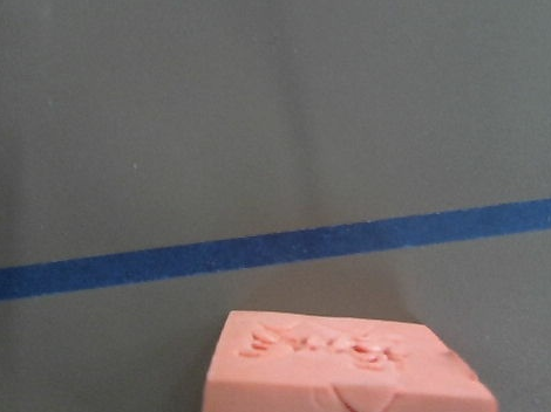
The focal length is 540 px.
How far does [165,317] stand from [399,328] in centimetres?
7.1

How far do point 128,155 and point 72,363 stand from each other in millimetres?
66

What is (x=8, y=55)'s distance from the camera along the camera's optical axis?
0.168m

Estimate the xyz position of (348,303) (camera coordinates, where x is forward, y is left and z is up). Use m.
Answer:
(0.171, -0.023, -0.031)

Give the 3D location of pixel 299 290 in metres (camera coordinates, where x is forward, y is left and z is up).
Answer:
(0.171, -0.008, -0.026)

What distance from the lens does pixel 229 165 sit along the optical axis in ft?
0.556

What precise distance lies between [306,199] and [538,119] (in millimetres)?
79

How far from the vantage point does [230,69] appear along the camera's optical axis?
0.168 m

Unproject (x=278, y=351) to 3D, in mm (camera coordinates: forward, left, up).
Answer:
(134, -1, -35)

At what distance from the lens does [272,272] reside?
0.171 meters

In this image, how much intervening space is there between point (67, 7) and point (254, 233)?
0.293 ft

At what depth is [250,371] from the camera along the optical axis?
11.8 centimetres

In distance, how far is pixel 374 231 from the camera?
170 mm

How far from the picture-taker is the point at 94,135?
169mm

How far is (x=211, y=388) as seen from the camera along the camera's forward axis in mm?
115

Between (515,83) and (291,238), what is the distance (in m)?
0.087

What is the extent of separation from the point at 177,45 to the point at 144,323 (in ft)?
0.283

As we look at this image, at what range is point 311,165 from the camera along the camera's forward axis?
6.67 inches
